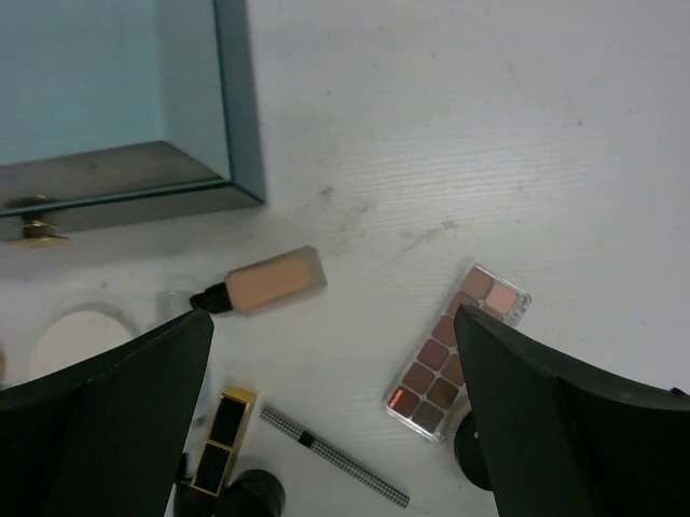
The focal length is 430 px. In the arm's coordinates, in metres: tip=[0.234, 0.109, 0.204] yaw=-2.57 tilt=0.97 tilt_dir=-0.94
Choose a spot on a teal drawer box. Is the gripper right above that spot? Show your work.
Teal drawer box: at (130, 121)
Where the gripper would land: (365, 309)
Gap right in the picture ≈ -0.087 m
Gap up in the picture ≈ 0.083 m
Picture right, in the arm's axes = (cos(yaw), sin(yaw)) = (cos(-2.57), sin(-2.57)) = (-0.841, -0.541)
Picture up, in the arm's axes = (-sin(yaw), cos(yaw)) = (0.541, -0.841)
Move = gap right × picture right + gap up × picture up = -0.087 × (-0.841, -0.541) + 0.083 × (0.541, -0.841) = (0.118, -0.023) m
New position = tip + move = (0.234, 0.109) + (0.118, -0.023) = (0.352, 0.086) m
Length of the move = √(0.118² + (-0.023)²) = 0.120 m
Lined up (within 0.02 m)? 0.120 ≥ 0.02, so no
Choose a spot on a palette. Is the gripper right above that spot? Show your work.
Palette: at (425, 393)
Where the gripper would land: (365, 309)
Gap right in the picture ≈ 0.044 m
Gap up in the picture ≈ -0.064 m
Picture right, in the arm's axes = (cos(yaw), sin(yaw)) = (cos(-2.57), sin(-2.57)) = (-0.841, -0.541)
Picture up, in the arm's axes = (-sin(yaw), cos(yaw)) = (0.541, -0.841)
Move = gap right × picture right + gap up × picture up = 0.044 × (-0.841, -0.541) + (-0.064) × (0.541, -0.841) = (-0.072, 0.030) m
New position = tip + move = (0.234, 0.109) + (-0.072, 0.030) = (0.162, 0.139) m
Length of the move = √((-0.072)² + 0.030²) = 0.078 m
Lined up (within 0.02 m)? 0.078 ≥ 0.02, so no
